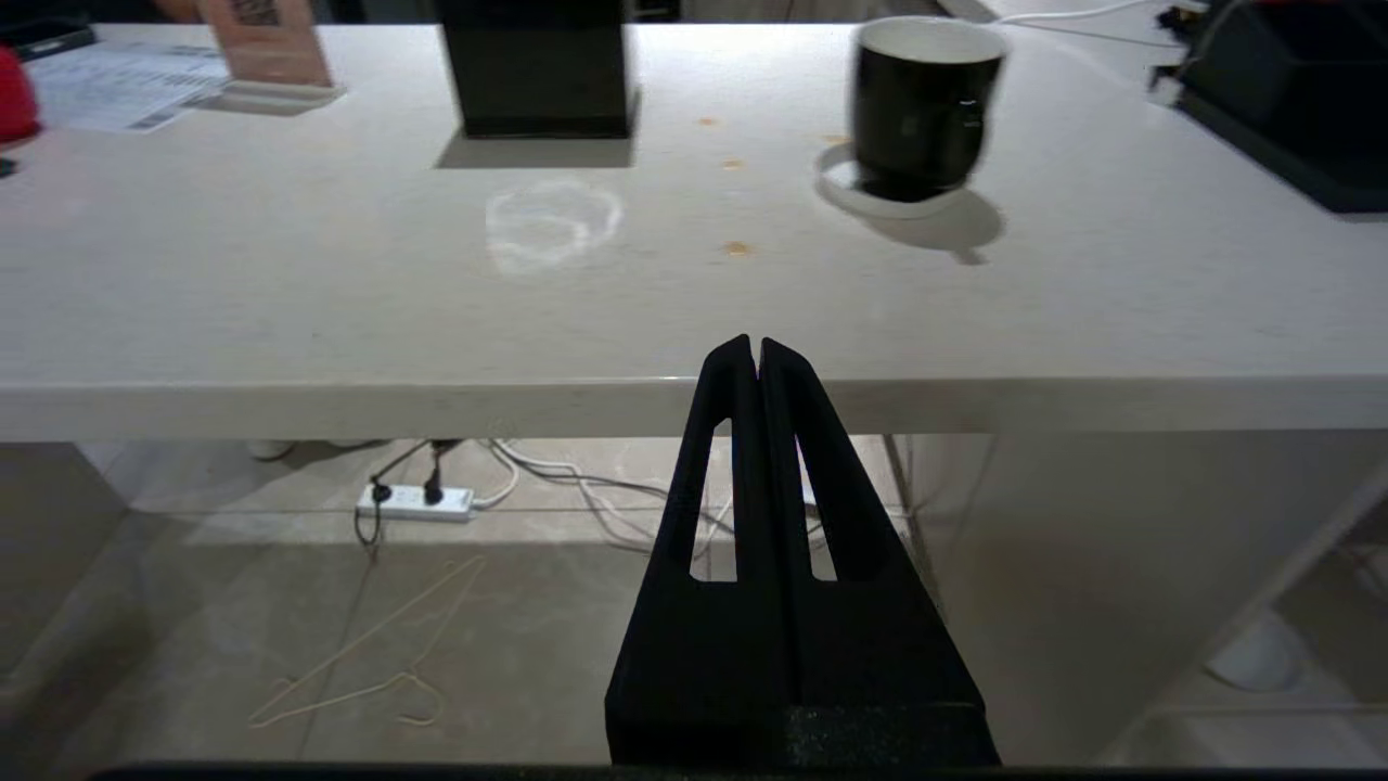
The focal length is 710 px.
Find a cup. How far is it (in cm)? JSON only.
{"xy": [922, 107], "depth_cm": 40.5}
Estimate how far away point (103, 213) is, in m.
0.466
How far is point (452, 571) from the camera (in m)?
1.246
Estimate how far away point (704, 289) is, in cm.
39.8
